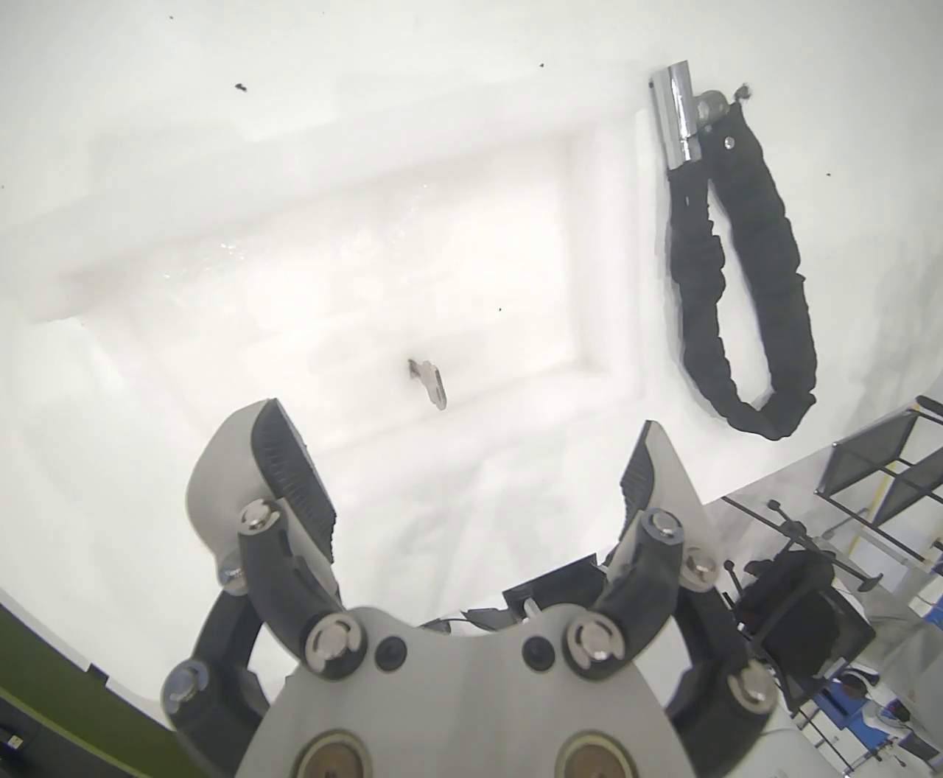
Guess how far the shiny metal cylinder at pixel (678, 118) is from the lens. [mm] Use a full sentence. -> Looking through the camera, the shiny metal cylinder at pixel (678, 118) is about 177 millimeters away.
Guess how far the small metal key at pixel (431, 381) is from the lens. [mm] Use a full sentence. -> Looking through the camera, the small metal key at pixel (431, 381) is about 194 millimeters away.
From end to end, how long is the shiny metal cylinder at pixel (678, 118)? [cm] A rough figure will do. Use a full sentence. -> In the real world, the longest dimension of the shiny metal cylinder at pixel (678, 118) is about 5 centimeters.
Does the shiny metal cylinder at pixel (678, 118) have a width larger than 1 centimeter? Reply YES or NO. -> YES
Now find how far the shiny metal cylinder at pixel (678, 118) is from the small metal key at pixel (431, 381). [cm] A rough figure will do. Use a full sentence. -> Going straight from the small metal key at pixel (431, 381) to the shiny metal cylinder at pixel (678, 118) covers 19 centimeters.
